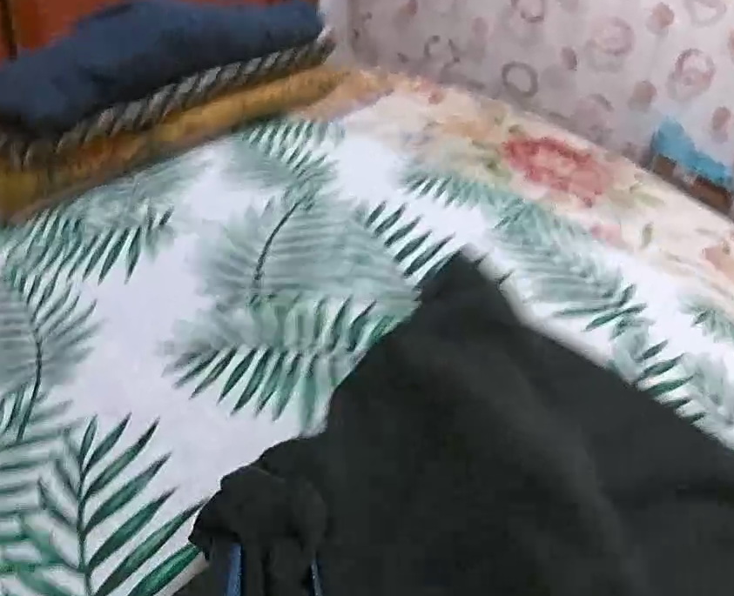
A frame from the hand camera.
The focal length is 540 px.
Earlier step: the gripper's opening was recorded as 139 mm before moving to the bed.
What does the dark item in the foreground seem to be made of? Soft fabric
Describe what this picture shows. A black piece of cloth lies over a white bed sheet with green leaf prints, with folded textiles at the upper left and a patterned wall behind.
Determine the distance from the spot at pixel x=629, y=125 to the black garment seen at x=591, y=497. Round it. 202cm
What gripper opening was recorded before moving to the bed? The recorded gripper opening was 139 mm.
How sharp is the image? Somewhat blurry
Check which of the black garment seen at x=591, y=497 and the spot at pixel x=679, y=470 is farther from the camera. The spot at pixel x=679, y=470
Can you tell how far the spot at pixel x=570, y=428 is from the camera? Round it. 18cm
